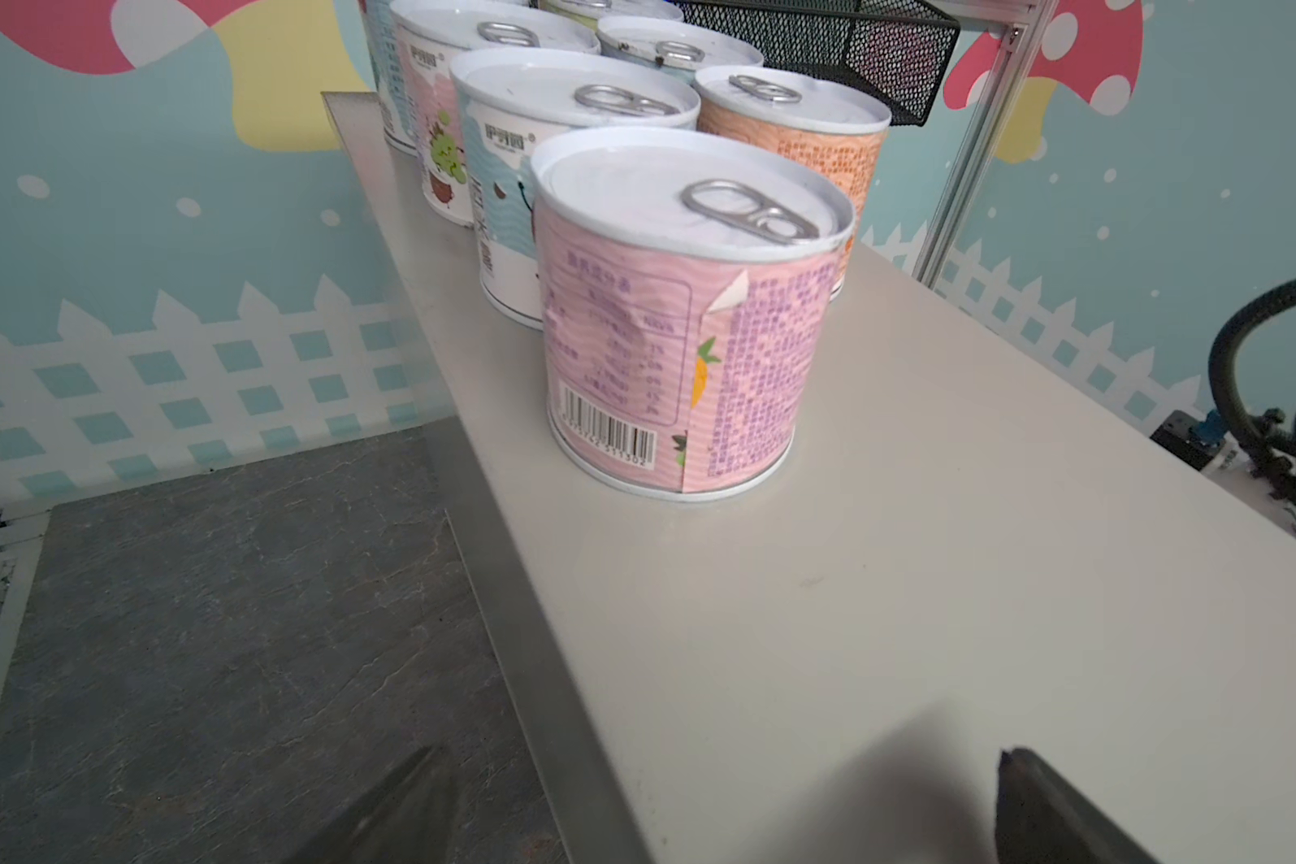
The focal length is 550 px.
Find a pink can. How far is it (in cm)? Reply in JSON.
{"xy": [673, 421], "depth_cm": 12.6}
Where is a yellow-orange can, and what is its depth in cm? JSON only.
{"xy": [813, 119], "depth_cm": 17.9}
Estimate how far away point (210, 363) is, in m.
0.53
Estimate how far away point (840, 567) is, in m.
0.14
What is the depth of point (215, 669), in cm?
42.4
